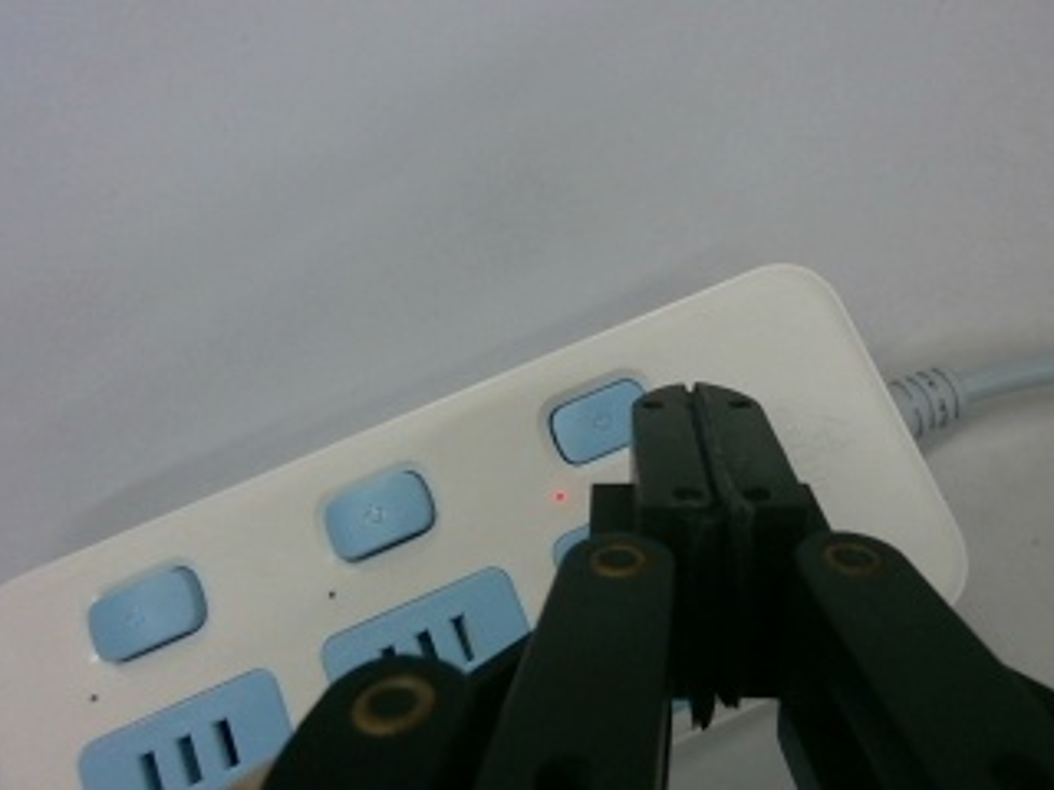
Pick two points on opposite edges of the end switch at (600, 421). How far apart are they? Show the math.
True span ≈ 1.2 cm
Edges: (587, 388), (613, 452)
Span in the image = √((613 - 587)² + (452 - 388)²) = 69 px
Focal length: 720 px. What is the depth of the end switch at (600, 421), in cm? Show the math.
Distance = focal length · true span / span in the image = 720 · 1.2 / 69 = 12.5 cm
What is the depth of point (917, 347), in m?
0.163
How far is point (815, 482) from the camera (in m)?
0.126
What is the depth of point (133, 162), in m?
0.171
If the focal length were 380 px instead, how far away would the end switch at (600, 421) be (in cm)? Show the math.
Distance = focal length · true span / span in the image = 380 · 1.2 / 69 = 6.6 cm
